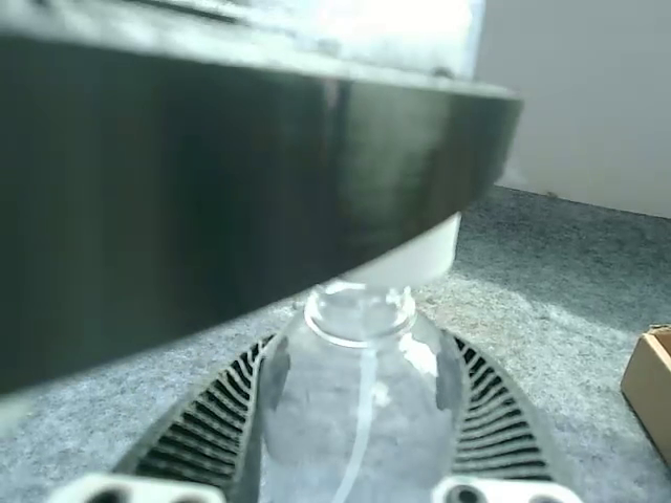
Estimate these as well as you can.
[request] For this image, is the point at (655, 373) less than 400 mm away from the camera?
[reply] yes
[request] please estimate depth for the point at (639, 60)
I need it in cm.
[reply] about 36.1 cm
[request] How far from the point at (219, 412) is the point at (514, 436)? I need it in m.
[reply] about 0.055 m
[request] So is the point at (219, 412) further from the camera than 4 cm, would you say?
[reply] yes
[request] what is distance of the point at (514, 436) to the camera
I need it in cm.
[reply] about 8.8 cm
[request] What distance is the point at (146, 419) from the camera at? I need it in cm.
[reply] about 24.2 cm
